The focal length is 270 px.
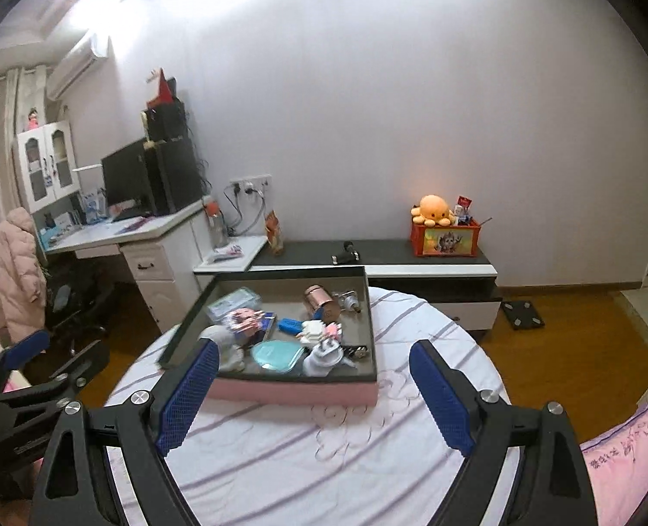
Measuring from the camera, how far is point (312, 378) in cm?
26.5

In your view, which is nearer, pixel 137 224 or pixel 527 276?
pixel 137 224

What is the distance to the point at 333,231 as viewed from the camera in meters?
1.462

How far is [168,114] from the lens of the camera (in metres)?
1.018

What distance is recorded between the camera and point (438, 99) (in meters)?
1.052

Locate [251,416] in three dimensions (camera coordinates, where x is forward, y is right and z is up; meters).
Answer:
(0.275, -0.086, -0.186)

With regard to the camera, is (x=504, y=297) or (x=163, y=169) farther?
(x=504, y=297)

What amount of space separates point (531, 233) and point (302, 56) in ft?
5.338

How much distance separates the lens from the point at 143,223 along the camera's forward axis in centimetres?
113.1

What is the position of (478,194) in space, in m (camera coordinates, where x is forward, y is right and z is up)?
(1.243, 0.838, 0.374)

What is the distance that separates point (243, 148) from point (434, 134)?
3.271 feet

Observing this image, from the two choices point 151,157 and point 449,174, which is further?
point 449,174

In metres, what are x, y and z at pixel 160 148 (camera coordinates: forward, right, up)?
(1.016, -0.773, 0.557)

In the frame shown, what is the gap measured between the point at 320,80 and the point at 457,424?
55.01 inches

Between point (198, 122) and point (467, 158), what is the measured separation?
1.473 meters

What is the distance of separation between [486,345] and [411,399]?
117.7 centimetres

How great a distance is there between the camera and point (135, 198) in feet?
4.317

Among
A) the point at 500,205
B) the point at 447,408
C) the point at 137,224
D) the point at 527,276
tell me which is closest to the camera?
the point at 447,408

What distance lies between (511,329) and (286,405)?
1468mm

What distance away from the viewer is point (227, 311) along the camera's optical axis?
40.8cm

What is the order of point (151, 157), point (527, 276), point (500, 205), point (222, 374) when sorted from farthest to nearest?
point (527, 276)
point (500, 205)
point (151, 157)
point (222, 374)

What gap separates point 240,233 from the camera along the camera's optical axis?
153.3cm

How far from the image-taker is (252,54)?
1.039m
